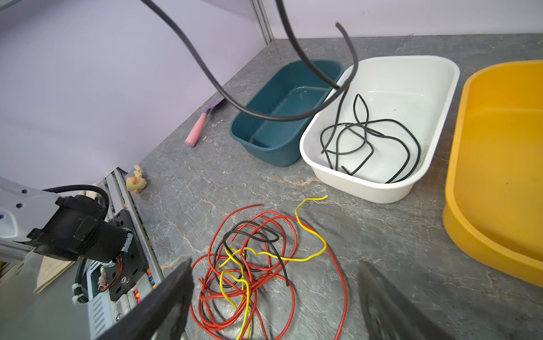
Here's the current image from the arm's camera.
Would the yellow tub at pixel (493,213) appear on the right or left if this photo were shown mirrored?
left

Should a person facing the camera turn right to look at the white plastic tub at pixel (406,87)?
no

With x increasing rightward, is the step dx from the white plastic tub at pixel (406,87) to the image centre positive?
no

